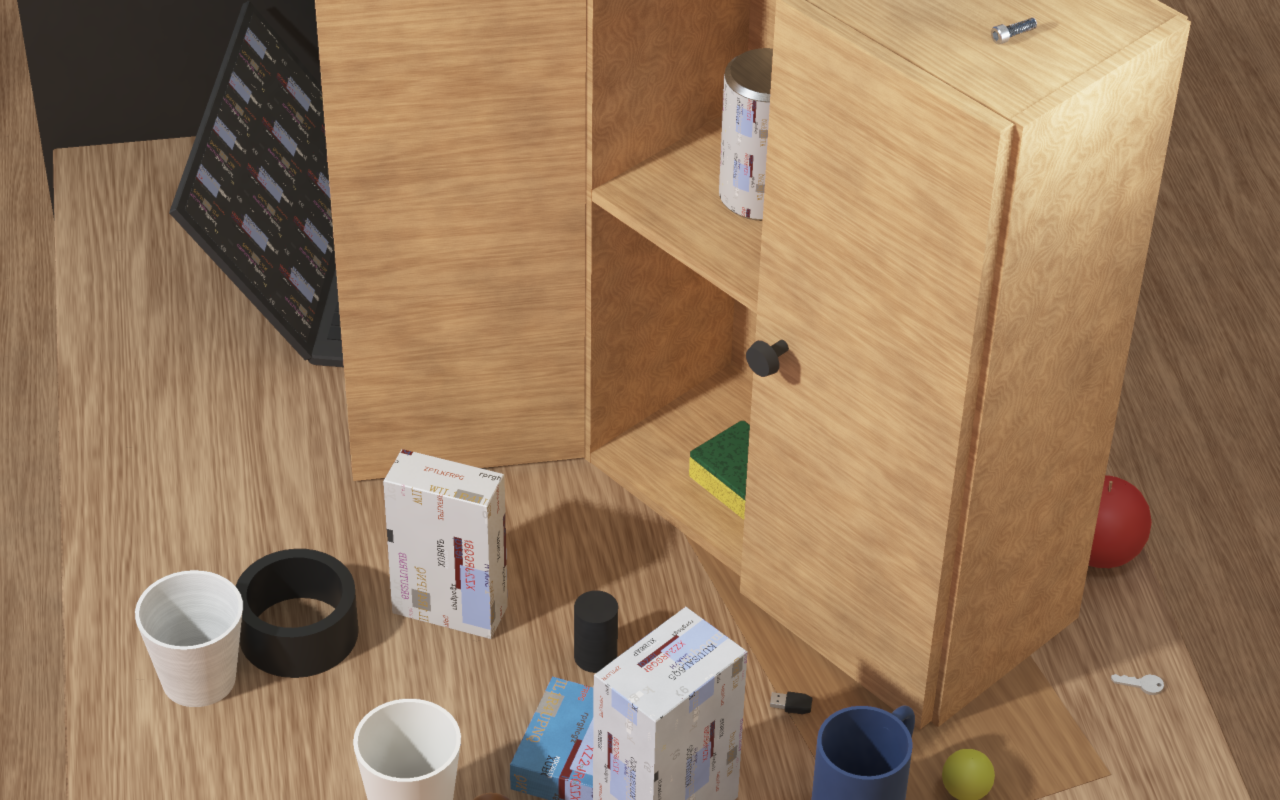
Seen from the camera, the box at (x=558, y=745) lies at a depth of 2.06 meters.
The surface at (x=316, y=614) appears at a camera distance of 2.19 meters.
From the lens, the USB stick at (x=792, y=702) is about 2.12 meters away.
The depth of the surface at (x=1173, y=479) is 3.66 meters.
